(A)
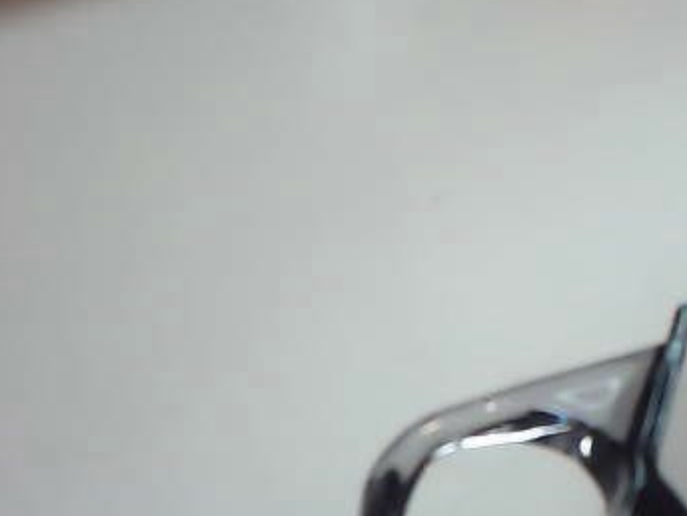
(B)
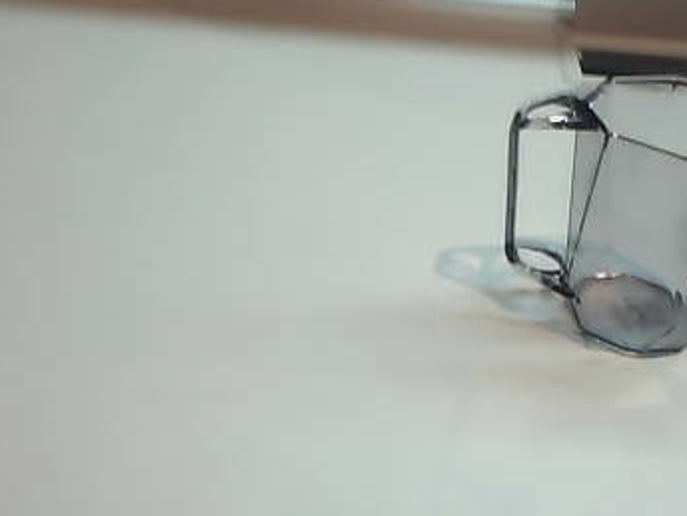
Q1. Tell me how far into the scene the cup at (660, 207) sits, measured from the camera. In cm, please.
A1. About 34.2 centimetres.

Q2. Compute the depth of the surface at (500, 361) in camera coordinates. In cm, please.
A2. About 38.6 centimetres.

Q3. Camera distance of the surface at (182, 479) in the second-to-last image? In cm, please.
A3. About 23.6 centimetres.

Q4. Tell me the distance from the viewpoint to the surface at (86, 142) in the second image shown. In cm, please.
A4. About 54.5 centimetres.

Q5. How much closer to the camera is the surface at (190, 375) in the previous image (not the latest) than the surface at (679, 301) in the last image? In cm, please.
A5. 10.6 centimetres.

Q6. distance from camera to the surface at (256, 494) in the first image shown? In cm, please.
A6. About 23.2 centimetres.

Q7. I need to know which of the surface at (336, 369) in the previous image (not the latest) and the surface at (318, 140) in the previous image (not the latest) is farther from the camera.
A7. The surface at (318, 140) in the previous image (not the latest).

